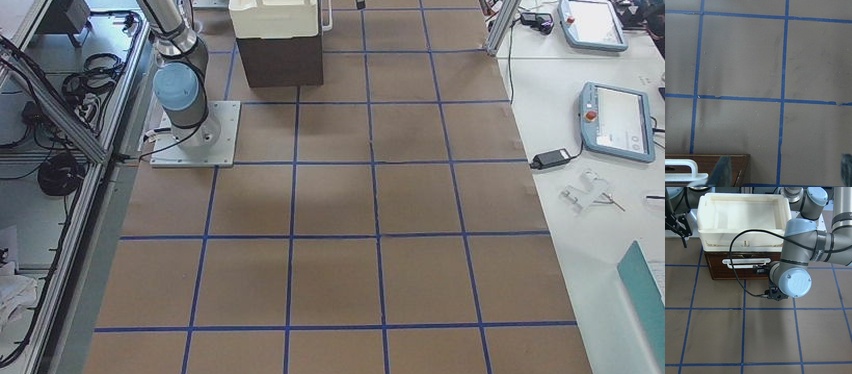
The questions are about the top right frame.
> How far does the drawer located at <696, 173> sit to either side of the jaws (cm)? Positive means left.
+16.2
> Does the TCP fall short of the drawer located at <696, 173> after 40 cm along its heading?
No.
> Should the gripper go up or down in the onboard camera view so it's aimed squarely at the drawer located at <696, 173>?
down
